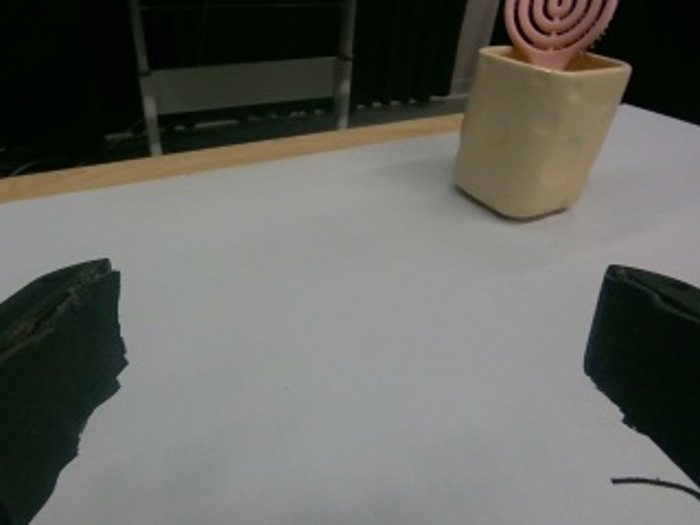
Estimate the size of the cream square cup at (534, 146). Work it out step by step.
Real size ≈ 10.4 cm
Edge pixels: (518, 217), (553, 70)
Size in the image = √((553 - 518)² + (217 - 70)²) = 151 px
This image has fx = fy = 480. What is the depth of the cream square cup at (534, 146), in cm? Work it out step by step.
Distance from the camera = focal length · real size / size in the image = 480 · 10.4 / 151 = 33.1 cm
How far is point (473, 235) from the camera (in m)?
0.35
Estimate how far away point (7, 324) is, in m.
0.07
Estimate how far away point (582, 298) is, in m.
0.29
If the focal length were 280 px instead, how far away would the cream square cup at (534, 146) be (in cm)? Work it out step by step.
Distance from the camera = focal length · real size / size in the image = 280 · 10.4 / 151 = 19.3 cm
